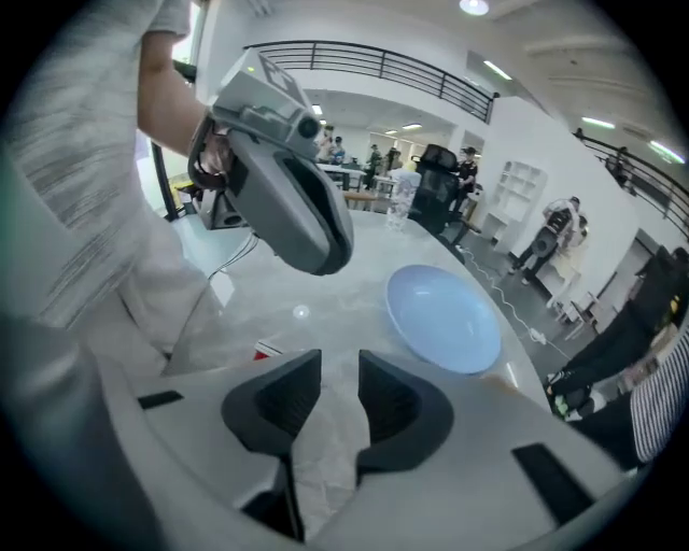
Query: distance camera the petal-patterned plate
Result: Not in this picture.
